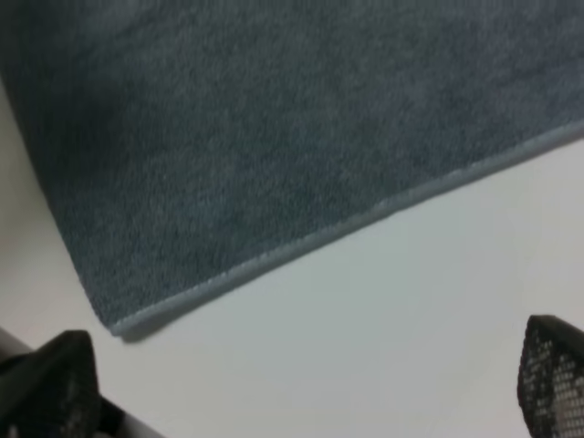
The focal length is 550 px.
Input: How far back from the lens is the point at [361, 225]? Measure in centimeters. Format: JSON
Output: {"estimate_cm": 30.7}
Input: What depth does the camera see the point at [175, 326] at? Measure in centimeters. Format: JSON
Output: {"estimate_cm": 30.9}
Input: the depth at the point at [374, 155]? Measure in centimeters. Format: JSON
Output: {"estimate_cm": 30.7}
